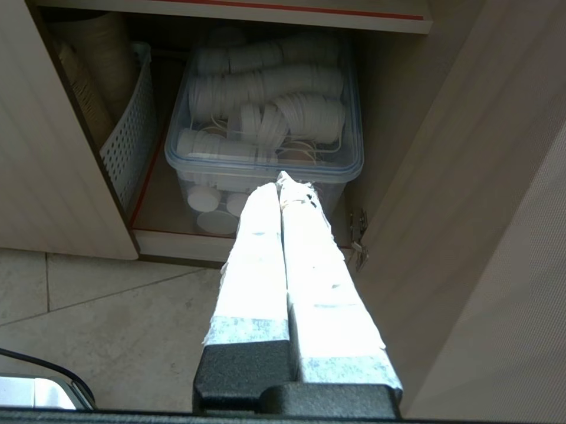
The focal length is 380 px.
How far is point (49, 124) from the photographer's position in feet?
1.428

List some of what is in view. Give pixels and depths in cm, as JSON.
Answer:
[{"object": "white perforated basket", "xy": [128, 124], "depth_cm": 66.4}]

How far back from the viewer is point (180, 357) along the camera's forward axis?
2.239ft

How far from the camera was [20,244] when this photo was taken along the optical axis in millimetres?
703

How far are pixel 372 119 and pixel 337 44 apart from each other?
237mm

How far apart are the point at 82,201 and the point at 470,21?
548 mm

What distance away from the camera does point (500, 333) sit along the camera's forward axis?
0.318m

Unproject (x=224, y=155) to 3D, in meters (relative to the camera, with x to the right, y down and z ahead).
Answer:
(-0.088, -0.084, 0.573)

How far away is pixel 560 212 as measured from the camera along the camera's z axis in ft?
0.864

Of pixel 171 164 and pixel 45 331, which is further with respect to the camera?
pixel 45 331

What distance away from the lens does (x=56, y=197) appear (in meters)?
0.561

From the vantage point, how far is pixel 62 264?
0.759m

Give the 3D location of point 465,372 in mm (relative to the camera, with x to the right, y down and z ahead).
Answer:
(167, 148, 364)

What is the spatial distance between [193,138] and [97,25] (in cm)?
23.1

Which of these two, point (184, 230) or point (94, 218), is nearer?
point (94, 218)

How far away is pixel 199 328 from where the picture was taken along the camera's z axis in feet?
2.352

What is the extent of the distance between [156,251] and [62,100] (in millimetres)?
381

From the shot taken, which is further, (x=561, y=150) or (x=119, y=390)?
(x=119, y=390)
